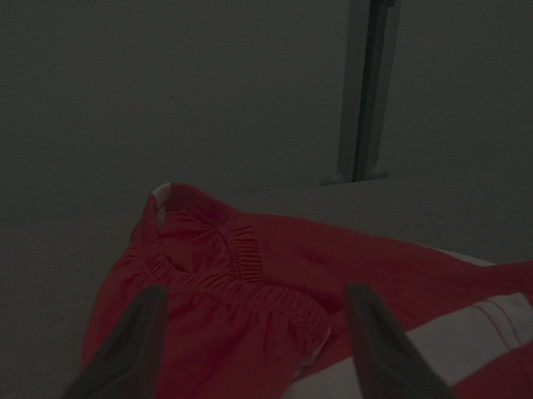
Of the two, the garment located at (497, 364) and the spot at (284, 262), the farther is the spot at (284, 262).
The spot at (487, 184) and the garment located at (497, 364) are 25.6 cm apart.
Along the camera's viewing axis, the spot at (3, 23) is 51.8 cm out.
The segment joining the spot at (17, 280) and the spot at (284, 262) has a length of 17.2 cm.
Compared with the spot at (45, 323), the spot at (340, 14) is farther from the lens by 36.7 cm.
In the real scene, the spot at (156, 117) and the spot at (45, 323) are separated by 41.1 cm, point to point.
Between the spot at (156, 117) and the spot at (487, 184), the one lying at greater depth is the spot at (156, 117).
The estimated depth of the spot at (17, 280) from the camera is 28.0 cm.
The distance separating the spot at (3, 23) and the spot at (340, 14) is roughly 40.7 cm.
